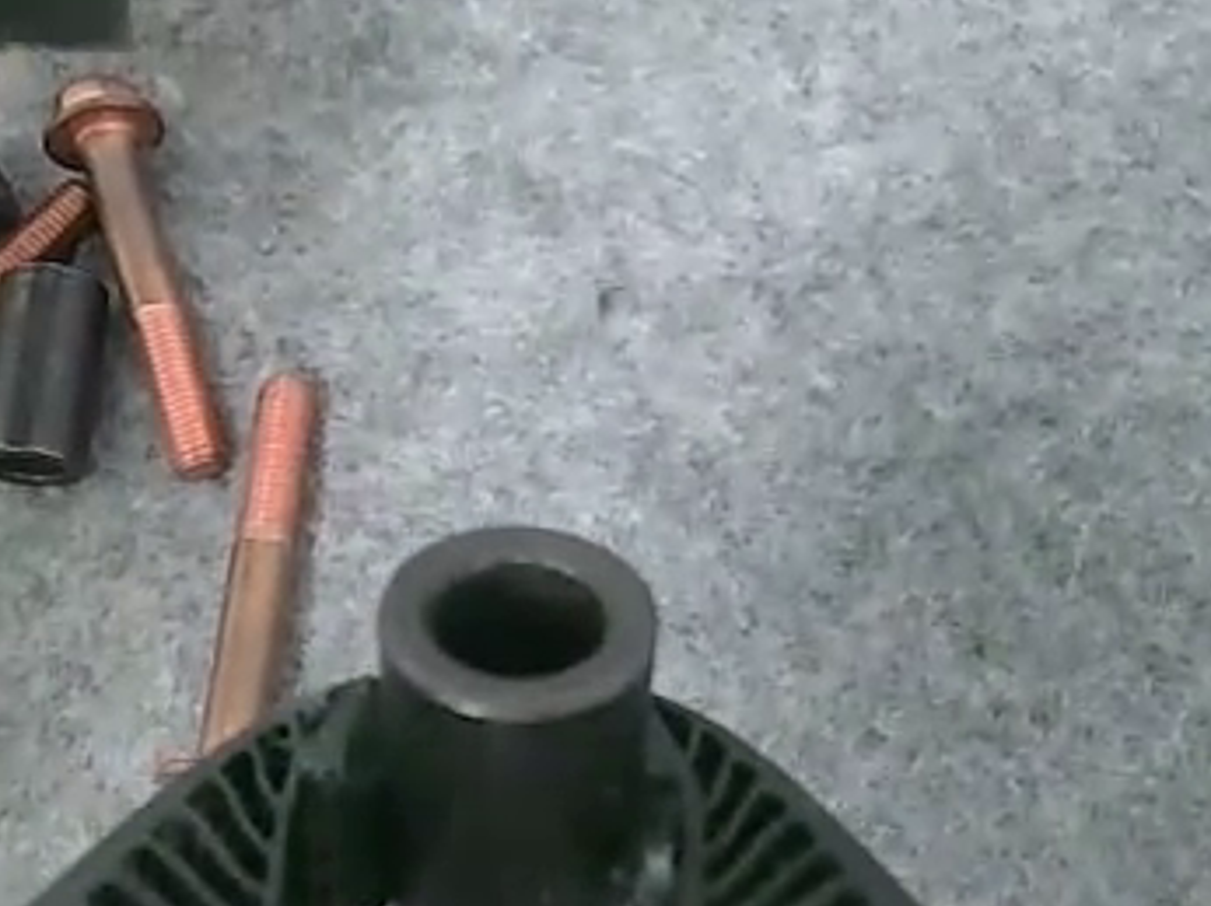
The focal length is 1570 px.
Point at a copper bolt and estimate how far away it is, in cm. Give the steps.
Position in the image: (103, 131)
Edge pixels: (82, 78), (226, 446)
Apparent span = √((226 − 82)² + (446 − 78)²) = 395 px
Actual span ≈ 7.1 cm
Depth = focal length × actual span ÷ apparent span = 1570 × 7.1 ÷ 395 = 28.2 cm
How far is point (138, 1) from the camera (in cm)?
30.4
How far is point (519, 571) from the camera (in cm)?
11.3
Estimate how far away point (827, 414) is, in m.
0.252
